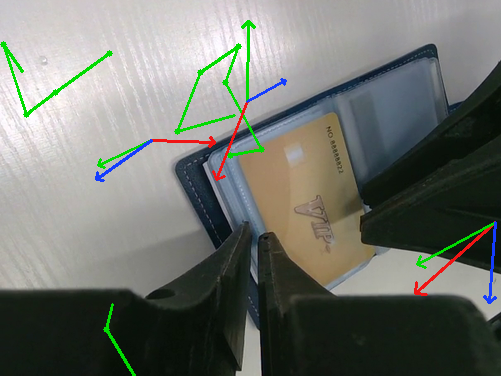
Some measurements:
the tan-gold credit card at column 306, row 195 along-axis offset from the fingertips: 23 mm.
